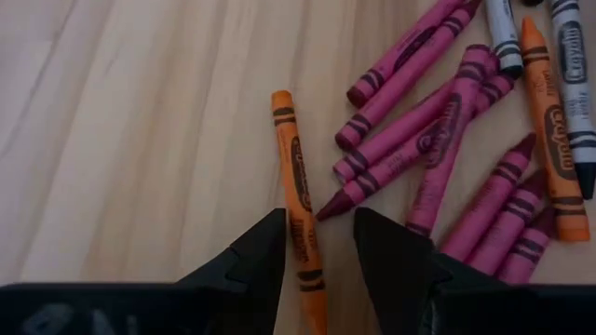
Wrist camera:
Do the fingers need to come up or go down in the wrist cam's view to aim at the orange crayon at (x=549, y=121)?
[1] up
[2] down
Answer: [1] up
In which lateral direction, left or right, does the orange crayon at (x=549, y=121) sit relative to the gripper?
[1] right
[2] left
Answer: [1] right
